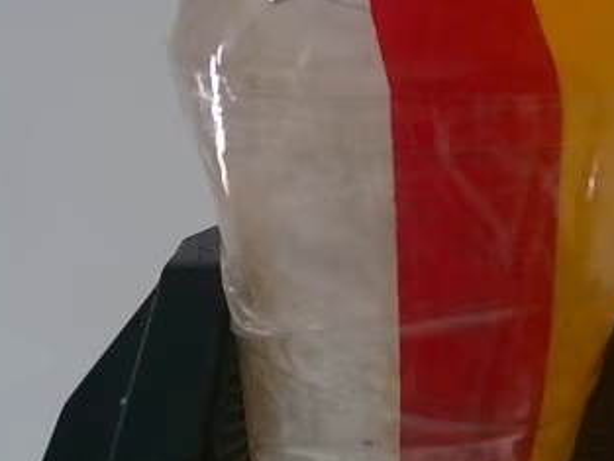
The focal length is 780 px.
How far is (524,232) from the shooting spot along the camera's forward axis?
0.061 meters

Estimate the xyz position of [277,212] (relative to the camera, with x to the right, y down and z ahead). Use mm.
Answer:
(-2, -2, 63)

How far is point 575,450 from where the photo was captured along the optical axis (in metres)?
0.077

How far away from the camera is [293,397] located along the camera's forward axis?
0.071m

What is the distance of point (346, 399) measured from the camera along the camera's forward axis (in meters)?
0.069

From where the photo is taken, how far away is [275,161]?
0.061 metres

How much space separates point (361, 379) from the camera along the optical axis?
0.068 metres

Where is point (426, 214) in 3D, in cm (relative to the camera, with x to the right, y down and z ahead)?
(0.9, -0.1, 6.1)

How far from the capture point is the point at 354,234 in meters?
0.063

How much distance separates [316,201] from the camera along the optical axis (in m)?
0.062

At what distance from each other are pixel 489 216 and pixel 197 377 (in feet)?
0.090

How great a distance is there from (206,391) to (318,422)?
0.040 feet

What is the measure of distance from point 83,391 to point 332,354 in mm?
21

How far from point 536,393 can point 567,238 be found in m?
0.015

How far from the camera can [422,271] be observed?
6.3 centimetres

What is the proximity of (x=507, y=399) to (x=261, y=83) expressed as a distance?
0.035 meters

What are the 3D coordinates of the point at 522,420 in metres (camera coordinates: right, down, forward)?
(0.019, 0.017, 0.070)
